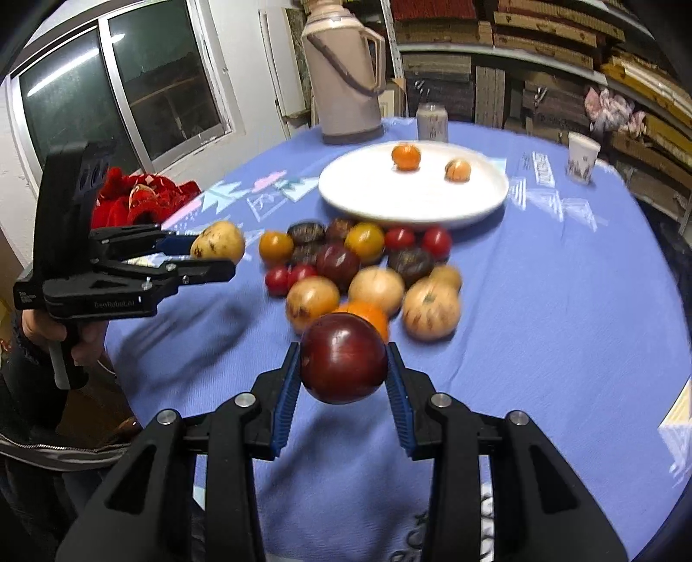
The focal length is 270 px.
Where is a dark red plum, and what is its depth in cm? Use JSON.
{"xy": [344, 358], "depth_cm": 10.0}
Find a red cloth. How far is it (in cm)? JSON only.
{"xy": [138, 199], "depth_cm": 64.0}
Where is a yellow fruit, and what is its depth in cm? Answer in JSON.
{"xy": [217, 243], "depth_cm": 17.5}
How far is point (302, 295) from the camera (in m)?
0.192
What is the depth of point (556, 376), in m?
0.143
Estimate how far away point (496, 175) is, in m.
0.300
